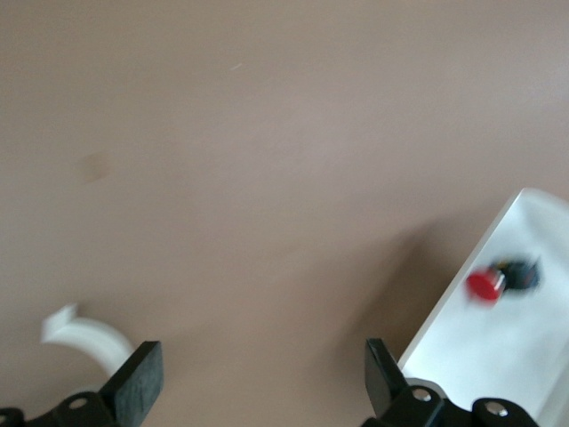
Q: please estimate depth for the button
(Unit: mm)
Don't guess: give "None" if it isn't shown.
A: 395
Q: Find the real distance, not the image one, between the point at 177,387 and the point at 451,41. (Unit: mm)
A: 653
